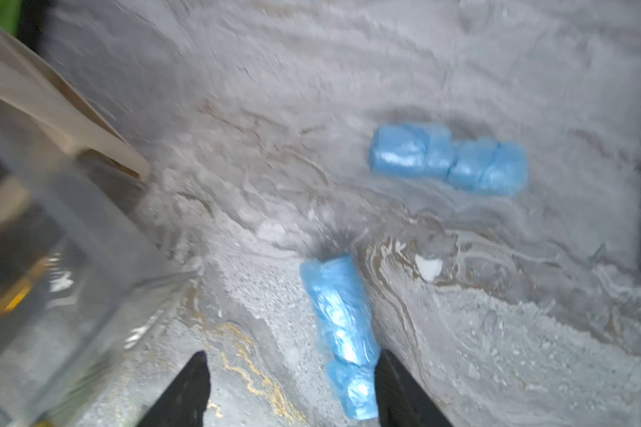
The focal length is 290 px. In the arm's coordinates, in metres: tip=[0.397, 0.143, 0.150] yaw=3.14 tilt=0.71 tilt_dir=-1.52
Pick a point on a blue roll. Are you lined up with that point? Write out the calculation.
Blue roll: pixel (345, 335)
Spot straight below the gripper: (304, 317)
Gap right in the image ≈ 0.028 m
Gap up in the image ≈ -0.007 m
Image right, in the arm's axes = (cos(yaw), sin(yaw)) = (cos(3.14), sin(3.14)) = (-1.000, 0.002)
Image up, in the arm's axes = (-sin(yaw), cos(yaw)) = (-0.002, -1.000)
Move = gap right * image right + gap up * image up = 0.028 * (-1.000, 0.002) + (-0.007) * (-0.002, -1.000) = (-0.028, 0.007) m
New position = tip + move = (0.397, 0.143) + (-0.028, 0.007) = (0.369, 0.150) m
Distance to move = sqrt((-0.028)^2 + 0.007^2) = 0.029 m
Lined up (within 0.02 m)? 0.029 >= 0.02, so no
